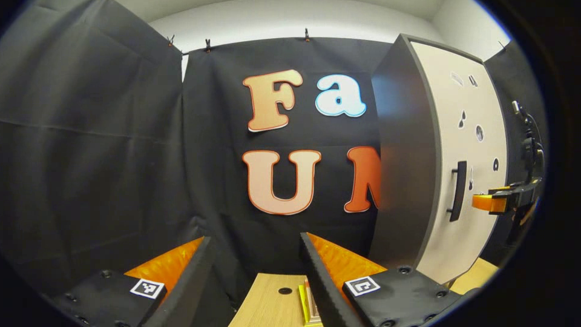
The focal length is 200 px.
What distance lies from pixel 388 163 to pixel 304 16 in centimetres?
165.7

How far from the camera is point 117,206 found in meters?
0.404

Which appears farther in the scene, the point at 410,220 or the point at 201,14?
the point at 201,14

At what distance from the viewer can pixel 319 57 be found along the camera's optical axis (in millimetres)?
843

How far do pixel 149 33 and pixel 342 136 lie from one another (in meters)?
1.018

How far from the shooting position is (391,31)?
140.4cm

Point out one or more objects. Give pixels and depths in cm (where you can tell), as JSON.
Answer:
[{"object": "wooden table", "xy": [261, 323]}, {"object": "handle", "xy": [458, 190]}, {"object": "cabinet", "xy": [403, 172], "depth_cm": 50.2}]

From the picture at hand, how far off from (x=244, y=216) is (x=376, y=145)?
2.278 ft

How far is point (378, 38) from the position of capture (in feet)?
3.446

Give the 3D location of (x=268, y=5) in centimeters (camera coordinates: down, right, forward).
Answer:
(-168.4, -10.8, 123.6)

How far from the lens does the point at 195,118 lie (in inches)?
32.53

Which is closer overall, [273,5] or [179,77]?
[179,77]

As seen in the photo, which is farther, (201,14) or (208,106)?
(201,14)

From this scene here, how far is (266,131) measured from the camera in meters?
0.843

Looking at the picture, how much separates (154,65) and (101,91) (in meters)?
0.347

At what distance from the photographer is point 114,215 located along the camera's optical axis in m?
0.385

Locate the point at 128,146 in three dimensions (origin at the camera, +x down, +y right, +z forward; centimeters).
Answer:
(-5.6, -53.5, 47.5)

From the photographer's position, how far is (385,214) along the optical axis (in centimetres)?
60.7
